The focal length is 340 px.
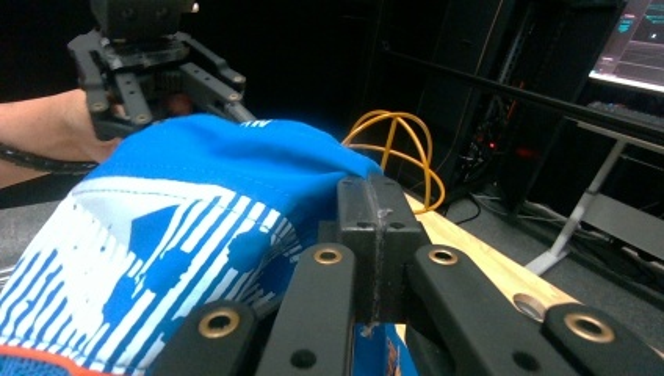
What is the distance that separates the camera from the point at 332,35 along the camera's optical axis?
146.7 cm

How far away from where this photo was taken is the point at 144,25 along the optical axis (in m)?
0.21

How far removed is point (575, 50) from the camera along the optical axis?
1523mm

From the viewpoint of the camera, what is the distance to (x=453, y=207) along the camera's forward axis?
2.01m

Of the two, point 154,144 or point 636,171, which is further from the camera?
point 636,171

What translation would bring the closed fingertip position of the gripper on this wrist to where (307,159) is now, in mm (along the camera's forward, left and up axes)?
(6, 17, 19)

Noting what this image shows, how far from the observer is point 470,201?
2107 mm

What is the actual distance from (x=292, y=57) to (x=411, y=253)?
1.46m

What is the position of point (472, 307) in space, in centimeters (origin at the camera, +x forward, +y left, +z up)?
(5.7, -2.4, -2.0)

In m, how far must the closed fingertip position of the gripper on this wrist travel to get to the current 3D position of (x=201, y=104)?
0.16

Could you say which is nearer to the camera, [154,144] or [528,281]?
[154,144]

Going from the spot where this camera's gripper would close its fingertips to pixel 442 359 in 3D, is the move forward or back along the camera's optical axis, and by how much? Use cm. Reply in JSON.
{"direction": "back", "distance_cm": 4.5}

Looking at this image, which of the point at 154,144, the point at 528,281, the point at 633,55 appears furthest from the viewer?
the point at 633,55

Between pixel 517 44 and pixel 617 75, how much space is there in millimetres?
623

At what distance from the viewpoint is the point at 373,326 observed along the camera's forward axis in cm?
9.1

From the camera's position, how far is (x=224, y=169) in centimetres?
11.9

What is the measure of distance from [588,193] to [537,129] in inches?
15.13

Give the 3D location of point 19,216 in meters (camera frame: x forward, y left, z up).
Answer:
(1.369, 1.261, -0.114)

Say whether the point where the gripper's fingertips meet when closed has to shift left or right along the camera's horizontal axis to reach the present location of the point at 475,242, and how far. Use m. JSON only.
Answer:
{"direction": "right", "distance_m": 0.265}

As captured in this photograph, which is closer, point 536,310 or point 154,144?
point 154,144

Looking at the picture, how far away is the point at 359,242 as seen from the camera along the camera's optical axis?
0.265ft

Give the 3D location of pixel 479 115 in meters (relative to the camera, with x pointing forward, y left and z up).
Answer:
(1.973, -0.871, 0.430)

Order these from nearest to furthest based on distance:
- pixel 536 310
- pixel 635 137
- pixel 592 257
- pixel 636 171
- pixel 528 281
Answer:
1. pixel 536 310
2. pixel 528 281
3. pixel 635 137
4. pixel 636 171
5. pixel 592 257

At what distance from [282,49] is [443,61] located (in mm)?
684

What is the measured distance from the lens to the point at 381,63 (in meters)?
1.58

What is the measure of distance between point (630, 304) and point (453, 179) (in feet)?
3.05

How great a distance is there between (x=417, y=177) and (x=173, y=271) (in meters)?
1.78
